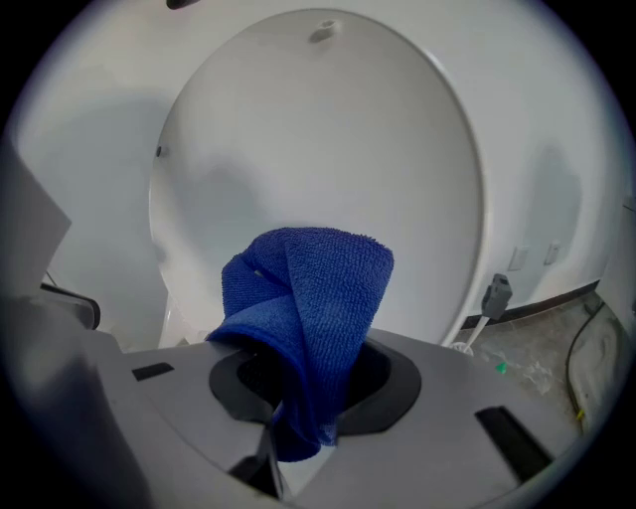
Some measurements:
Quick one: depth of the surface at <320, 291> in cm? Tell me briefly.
Depth: 7.7 centimeters.
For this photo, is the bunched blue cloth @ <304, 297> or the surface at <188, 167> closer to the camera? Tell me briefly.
Closer: the bunched blue cloth @ <304, 297>
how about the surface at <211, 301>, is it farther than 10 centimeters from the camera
Yes.
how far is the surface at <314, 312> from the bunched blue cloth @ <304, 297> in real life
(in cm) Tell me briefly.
Straight line: 1.0 centimeters.
